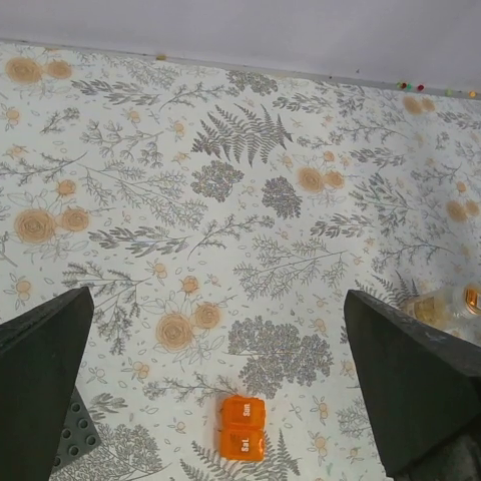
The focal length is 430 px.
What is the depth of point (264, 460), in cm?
43.8
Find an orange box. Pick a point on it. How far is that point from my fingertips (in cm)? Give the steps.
Where the fingertips would meet: at (216, 299), depth: about 14.9 cm
Orange box: at (243, 441), depth: about 41.5 cm
Ahead = object depth - fingertip depth = 41.5 - 14.9 = 26.6 cm
Right of the fingertips: about 2.2 cm
Down from the fingertips: about 17.1 cm
Total distance = sqrt(ahead^2 + right^2 + down^2) = sqrt(26.6^2 + 2.2^2 + 17.1^2) = 31.7 cm
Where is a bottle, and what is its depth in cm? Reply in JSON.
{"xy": [455, 305], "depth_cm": 49.6}
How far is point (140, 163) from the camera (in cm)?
51.7
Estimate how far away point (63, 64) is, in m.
0.532
